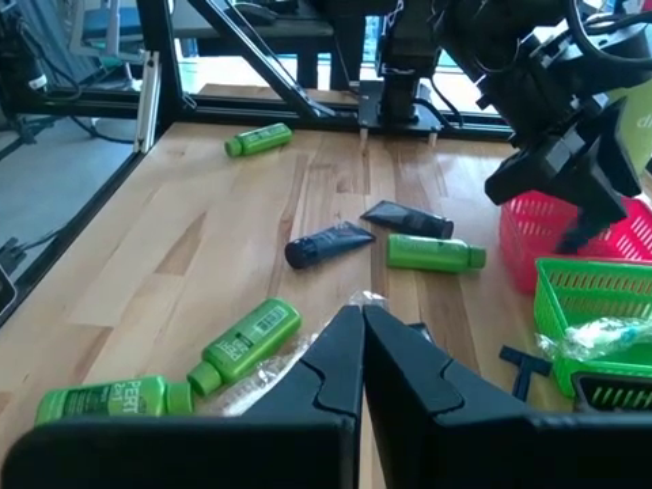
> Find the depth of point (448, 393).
0.063 metres
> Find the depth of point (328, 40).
0.989 metres
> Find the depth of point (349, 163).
0.614 metres
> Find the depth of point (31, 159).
2.167 metres
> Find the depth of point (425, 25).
0.592 metres
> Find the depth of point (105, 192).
0.532 metres
